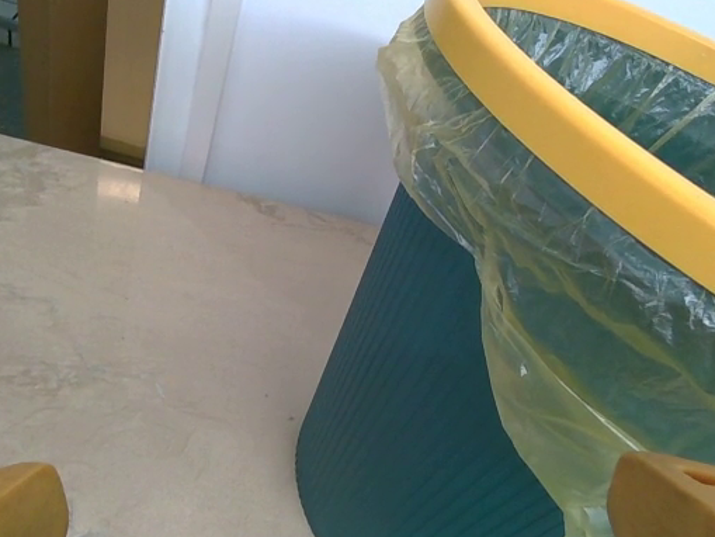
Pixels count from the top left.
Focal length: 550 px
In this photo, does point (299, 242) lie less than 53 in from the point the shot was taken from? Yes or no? yes
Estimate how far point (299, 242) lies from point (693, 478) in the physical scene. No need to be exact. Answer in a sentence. It's about 19 in.
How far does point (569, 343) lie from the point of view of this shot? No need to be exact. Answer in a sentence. The camera is 6 in from point (569, 343).
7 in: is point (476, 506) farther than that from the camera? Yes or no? yes
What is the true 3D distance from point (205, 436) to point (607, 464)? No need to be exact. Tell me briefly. ~11 in
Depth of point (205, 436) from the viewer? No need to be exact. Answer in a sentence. The depth is 14 in.
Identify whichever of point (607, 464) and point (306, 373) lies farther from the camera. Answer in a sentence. That would be point (306, 373).
